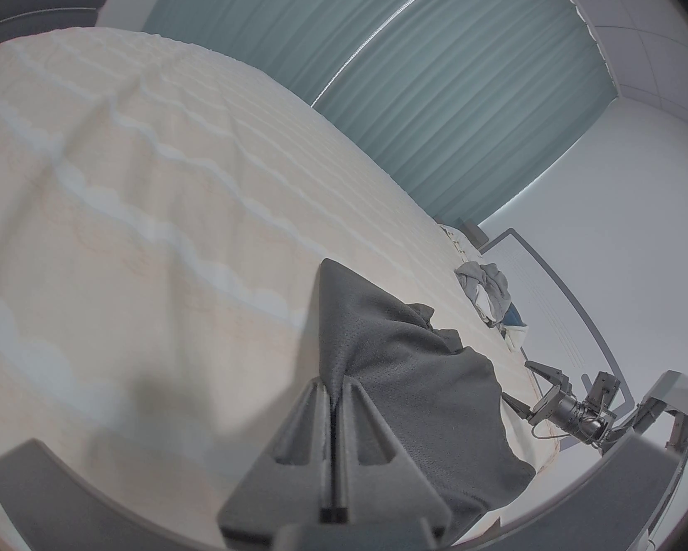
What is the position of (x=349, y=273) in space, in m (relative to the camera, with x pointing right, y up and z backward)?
(0.004, 0.001, -0.154)

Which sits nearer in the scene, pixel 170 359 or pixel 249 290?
pixel 170 359

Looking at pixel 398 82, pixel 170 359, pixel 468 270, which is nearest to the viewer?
pixel 170 359

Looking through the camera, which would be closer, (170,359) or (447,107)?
(170,359)

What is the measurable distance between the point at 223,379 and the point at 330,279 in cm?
9.0

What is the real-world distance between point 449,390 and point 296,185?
0.847ft

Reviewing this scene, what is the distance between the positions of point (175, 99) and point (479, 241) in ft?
6.42

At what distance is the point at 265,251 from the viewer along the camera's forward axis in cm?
13.6

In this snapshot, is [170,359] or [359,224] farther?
[359,224]

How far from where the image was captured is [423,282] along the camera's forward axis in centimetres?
35.1

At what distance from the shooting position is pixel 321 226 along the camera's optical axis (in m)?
0.21

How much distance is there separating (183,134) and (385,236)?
0.975ft

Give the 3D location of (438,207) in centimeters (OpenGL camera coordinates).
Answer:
(82.2, 58.3, -173.7)

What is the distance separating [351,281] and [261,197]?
0.341 ft

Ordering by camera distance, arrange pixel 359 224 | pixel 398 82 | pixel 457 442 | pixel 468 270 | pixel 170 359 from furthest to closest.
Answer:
pixel 398 82 > pixel 468 270 > pixel 359 224 > pixel 457 442 > pixel 170 359

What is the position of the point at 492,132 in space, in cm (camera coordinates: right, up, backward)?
(114.9, 106.8, -125.6)

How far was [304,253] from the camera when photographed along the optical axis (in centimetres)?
16.5

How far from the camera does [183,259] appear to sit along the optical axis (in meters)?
0.09

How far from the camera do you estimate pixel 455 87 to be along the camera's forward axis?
108.6 centimetres

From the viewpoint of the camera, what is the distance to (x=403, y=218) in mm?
582

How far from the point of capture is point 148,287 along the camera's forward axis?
0.07 m

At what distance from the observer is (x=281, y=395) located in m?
0.09

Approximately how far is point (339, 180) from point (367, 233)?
0.13 metres
